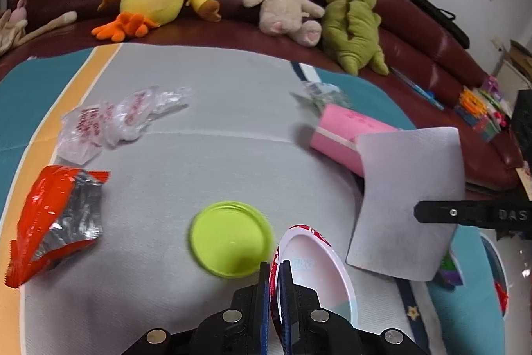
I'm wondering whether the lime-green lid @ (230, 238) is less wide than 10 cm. yes
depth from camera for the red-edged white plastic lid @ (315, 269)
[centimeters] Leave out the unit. 13.8
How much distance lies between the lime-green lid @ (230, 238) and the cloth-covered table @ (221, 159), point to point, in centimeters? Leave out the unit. 7.9
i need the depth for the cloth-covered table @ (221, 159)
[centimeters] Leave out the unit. 20.8
